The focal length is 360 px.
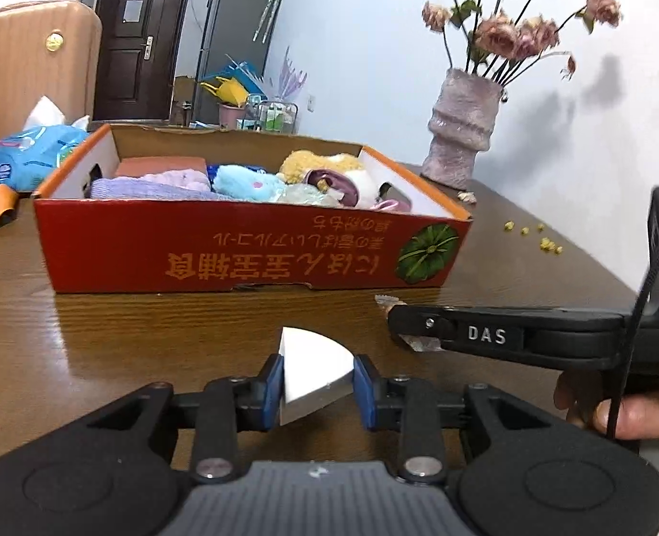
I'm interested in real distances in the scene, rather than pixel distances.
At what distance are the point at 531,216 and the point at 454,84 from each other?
31.9 cm

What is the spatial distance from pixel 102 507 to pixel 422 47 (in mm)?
1310

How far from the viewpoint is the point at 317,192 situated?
0.864ft

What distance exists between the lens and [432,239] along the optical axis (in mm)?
276

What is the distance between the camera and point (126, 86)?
11.490 ft

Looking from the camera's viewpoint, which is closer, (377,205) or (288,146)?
(377,205)

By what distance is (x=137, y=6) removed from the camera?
2.97 metres

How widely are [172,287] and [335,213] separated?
118 millimetres

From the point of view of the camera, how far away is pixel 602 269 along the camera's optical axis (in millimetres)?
532

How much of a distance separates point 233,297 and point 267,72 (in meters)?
2.86

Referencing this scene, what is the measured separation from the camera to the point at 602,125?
0.53 meters

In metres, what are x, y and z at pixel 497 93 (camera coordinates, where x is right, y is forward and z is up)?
(0.326, 0.579, 0.337)

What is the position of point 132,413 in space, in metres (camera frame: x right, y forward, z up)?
(-0.052, 0.078, -0.038)

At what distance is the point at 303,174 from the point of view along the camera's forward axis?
15.33 inches

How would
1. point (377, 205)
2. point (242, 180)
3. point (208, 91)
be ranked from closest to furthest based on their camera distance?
point (242, 180) < point (377, 205) < point (208, 91)

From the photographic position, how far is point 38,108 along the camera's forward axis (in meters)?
0.28

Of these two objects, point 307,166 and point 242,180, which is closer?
point 242,180

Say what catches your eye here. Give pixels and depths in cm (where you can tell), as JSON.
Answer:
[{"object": "white wedge-shaped sponge", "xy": [312, 375], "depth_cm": 13.9}, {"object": "pink vase", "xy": [460, 127], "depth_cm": 61.8}, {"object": "red cardboard box", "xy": [245, 254], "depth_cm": 22.6}, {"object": "yellow plush", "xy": [316, 163]}, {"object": "tissue pack", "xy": [34, 153], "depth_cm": 27.3}]
